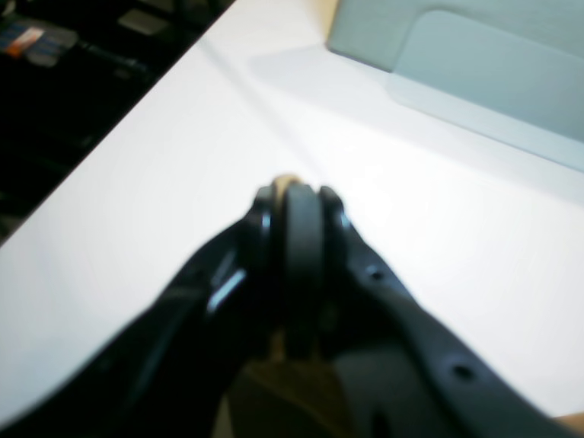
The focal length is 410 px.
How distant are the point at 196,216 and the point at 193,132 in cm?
12.2

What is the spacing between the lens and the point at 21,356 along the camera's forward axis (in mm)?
304

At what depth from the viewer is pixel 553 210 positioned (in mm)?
475

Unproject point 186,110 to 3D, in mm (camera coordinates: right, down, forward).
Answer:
(-125, -128, 495)

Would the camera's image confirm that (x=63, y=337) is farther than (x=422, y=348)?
Yes

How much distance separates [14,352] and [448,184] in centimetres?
44.8

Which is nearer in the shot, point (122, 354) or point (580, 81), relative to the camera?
point (122, 354)

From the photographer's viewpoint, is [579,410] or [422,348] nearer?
[422,348]

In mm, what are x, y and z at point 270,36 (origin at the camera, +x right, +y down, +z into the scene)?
(-31, -265, 615)

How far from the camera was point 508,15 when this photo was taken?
496 millimetres

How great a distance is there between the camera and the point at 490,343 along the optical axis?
0.361m

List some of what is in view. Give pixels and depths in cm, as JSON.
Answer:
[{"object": "pale grey box", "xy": [554, 59], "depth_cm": 51.0}]

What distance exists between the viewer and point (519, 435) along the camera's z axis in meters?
0.050

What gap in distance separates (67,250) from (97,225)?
0.035 metres

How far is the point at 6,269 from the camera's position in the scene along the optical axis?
13.51 inches

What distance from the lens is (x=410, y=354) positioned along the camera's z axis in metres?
0.064

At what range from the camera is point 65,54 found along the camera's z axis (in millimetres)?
886

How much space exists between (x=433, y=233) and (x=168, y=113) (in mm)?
328
